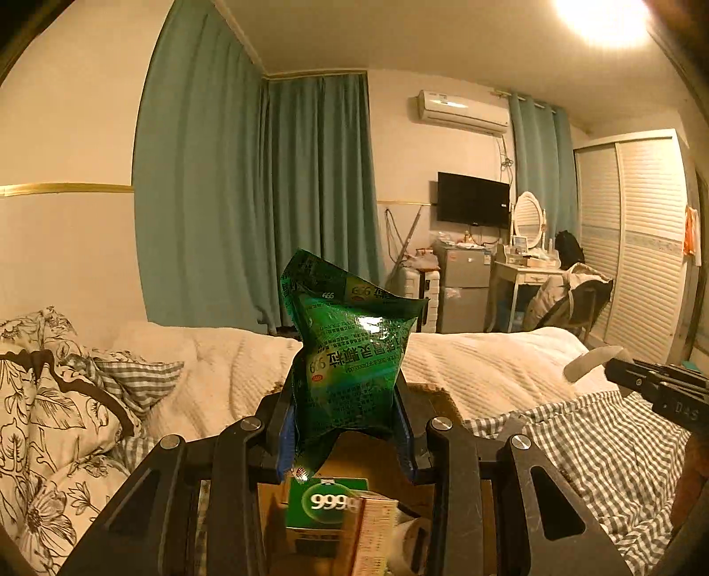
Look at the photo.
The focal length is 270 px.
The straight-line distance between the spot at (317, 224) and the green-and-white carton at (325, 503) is 2.249 m.
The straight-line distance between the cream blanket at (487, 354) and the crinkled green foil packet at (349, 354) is 0.565 m.
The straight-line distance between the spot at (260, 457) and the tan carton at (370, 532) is 0.157 m.
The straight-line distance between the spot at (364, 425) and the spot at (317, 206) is 2.334 m.
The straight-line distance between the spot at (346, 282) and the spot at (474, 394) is 0.473 m.
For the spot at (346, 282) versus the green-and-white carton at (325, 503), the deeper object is the green-and-white carton at (325, 503).
